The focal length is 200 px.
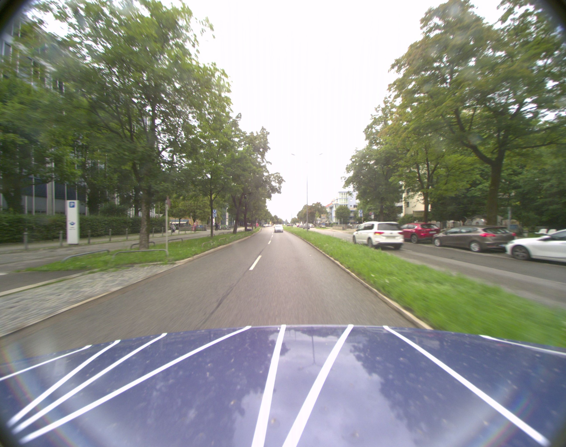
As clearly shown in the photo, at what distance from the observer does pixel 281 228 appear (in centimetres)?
3694

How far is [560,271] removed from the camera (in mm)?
7285

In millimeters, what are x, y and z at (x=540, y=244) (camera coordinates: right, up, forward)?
(10232, -750, 7929)

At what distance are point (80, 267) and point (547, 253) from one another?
56.8 feet

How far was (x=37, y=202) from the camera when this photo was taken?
2126 cm

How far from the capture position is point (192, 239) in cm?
1910

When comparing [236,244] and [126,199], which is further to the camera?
[126,199]

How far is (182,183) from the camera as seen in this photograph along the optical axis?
32.7 feet

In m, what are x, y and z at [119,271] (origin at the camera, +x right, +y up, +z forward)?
(-5.94, -1.67, 7.19)

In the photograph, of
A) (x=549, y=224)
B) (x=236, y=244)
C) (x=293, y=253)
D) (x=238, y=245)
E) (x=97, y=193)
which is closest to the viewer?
(x=293, y=253)

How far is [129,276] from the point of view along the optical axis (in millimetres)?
6640

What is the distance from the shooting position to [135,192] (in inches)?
1065

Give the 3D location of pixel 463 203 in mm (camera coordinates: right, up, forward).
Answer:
(27074, 3417, 30067)

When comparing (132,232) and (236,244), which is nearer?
(236,244)

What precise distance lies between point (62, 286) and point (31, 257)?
5952mm

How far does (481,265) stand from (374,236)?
4.44m

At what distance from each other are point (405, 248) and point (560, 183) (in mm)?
28358

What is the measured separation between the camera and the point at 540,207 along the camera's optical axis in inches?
934

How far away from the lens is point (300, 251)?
38.0 feet

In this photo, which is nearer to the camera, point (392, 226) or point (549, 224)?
point (392, 226)

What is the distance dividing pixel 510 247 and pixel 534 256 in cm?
91

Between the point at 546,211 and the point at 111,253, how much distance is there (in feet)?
131

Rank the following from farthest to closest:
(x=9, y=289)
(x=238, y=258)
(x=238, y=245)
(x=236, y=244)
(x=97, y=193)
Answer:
(x=97, y=193) > (x=236, y=244) > (x=238, y=245) > (x=238, y=258) > (x=9, y=289)
